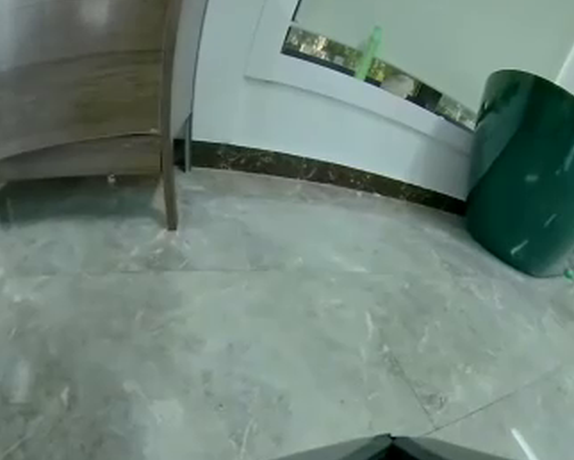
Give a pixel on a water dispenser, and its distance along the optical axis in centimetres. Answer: No water dispenser in view
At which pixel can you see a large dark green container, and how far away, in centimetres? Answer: 546,191, 70.3 centimetres
